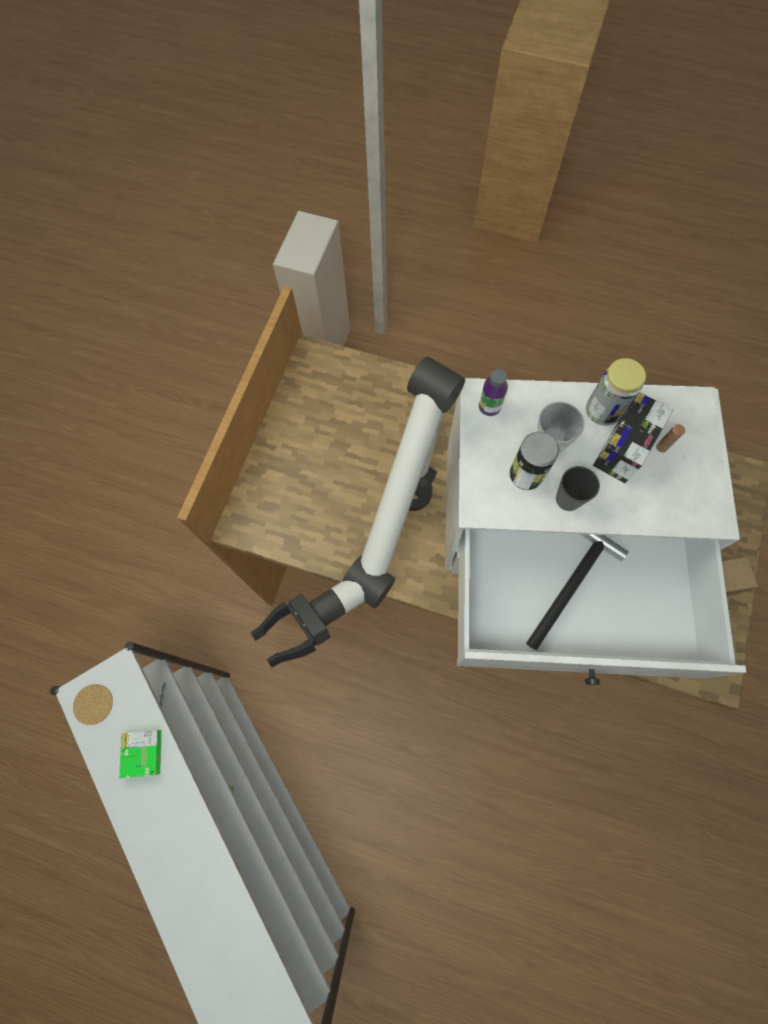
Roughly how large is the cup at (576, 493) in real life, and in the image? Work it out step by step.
Physical size ~ 8.1 cm
Edges: (571, 510), (585, 467)
Size in the image = sqrt((585 - 571)**2 + (510 - 467)**2) = 45 px
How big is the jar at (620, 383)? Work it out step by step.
Physical size ~ 14.0 cm
Edges: (595, 422), (636, 361)
Size in the image = sqrt((636 - 595)**2 + (422 - 361)**2) = 73 px
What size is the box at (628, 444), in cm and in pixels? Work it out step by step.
Physical size ~ 15.6 cm
Edges: (611, 475), (655, 400)
Size in the image = sqrt((655 - 611)**2 + (475 - 400)**2) = 87 px
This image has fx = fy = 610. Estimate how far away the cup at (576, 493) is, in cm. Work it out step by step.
Distance from the camera = focal length * physical size / size in the image = 610 * 8.1 / 45 = 109.8 cm
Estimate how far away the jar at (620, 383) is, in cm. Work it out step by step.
Distance from the camera = focal length * physical size / size in the image = 610 * 14.0 / 73 = 117.0 cm
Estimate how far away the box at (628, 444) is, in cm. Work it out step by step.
Distance from the camera = focal length * physical size / size in the image = 610 * 15.6 / 87 = 109.4 cm
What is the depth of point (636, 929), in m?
1.893
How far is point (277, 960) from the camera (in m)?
1.162
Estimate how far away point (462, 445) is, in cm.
119.0
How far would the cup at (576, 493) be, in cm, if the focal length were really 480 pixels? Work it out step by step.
Distance from the camera = focal length * physical size / size in the image = 480 * 8.1 / 45 = 86.4 cm
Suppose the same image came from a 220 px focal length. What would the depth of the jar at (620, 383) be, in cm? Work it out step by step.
Distance from the camera = focal length * physical size / size in the image = 220 * 14.0 / 73 = 42.2 cm
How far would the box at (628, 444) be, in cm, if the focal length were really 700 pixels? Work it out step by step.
Distance from the camera = focal length * physical size / size in the image = 700 * 15.6 / 87 = 125.5 cm
